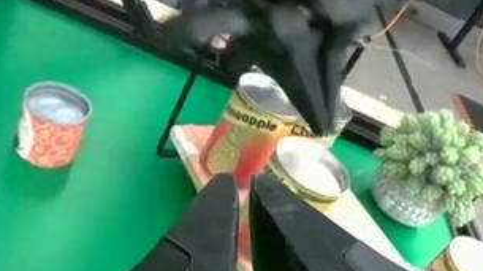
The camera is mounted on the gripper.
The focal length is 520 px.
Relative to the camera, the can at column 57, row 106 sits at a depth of 50.1 cm.
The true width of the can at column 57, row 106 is 5.7 cm.
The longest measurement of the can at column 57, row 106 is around 8.2 cm.
